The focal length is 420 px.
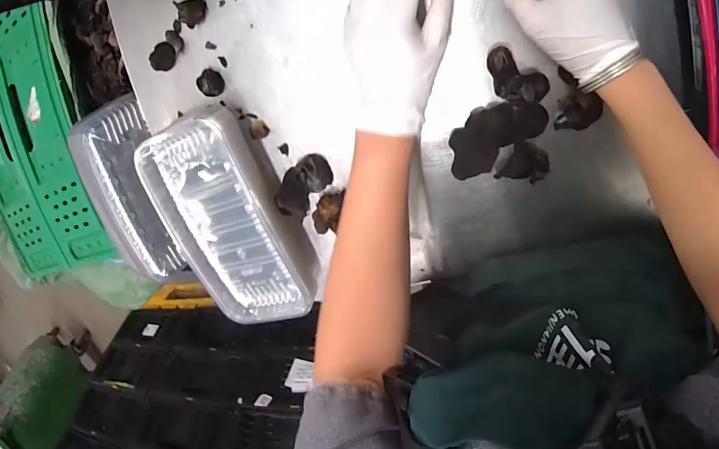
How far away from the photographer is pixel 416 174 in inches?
16.30

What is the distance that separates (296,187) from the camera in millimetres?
428

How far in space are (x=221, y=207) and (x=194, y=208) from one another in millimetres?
38

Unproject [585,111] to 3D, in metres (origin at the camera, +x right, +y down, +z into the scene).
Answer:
(0.199, -0.102, 0.330)

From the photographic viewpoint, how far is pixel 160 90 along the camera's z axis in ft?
1.37

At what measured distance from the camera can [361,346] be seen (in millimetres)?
320

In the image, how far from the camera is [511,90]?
326mm

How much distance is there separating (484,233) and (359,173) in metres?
0.17

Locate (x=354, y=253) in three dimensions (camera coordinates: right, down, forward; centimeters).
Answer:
(-0.4, 2.2, 33.4)

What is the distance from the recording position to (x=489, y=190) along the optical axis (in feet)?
1.32

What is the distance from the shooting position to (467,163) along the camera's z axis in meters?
0.38

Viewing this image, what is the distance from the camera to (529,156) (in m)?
0.36

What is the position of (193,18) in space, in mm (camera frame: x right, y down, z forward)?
(-172, -186, 351)

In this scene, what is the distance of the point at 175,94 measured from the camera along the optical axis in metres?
0.42

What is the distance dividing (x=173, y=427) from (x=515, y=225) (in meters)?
1.24
